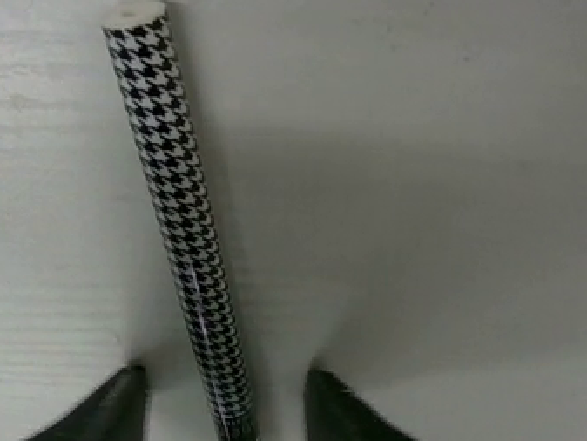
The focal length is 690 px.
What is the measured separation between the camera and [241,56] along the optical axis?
101 mm

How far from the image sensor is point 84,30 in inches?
3.83

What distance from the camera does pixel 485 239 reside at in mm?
123

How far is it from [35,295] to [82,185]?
2.9cm

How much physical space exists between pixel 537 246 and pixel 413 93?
0.039 m

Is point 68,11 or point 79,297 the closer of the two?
point 68,11

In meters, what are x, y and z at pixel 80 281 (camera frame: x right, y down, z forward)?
(-0.040, 0.011, 0.125)

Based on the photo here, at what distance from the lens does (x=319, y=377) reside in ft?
0.435

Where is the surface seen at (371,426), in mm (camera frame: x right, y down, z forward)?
(12, 32, 105)

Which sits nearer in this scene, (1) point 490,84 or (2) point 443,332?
(1) point 490,84

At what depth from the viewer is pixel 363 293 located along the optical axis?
5.13 inches

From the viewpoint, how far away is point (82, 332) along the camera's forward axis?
13.4 cm

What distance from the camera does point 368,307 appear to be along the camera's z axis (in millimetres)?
133

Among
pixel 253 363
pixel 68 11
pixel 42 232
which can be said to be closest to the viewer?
pixel 68 11

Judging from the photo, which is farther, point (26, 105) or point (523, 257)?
point (523, 257)

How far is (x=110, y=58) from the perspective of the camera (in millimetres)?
99

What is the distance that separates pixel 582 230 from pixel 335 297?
44mm

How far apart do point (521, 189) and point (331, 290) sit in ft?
0.121

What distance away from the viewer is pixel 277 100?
0.105m

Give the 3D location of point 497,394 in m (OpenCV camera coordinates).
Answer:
(0.044, 0.038, 0.150)

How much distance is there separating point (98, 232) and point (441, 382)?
0.078 metres

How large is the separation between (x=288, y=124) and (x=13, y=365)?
80 millimetres

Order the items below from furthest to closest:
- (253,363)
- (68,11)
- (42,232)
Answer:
(253,363) > (42,232) > (68,11)
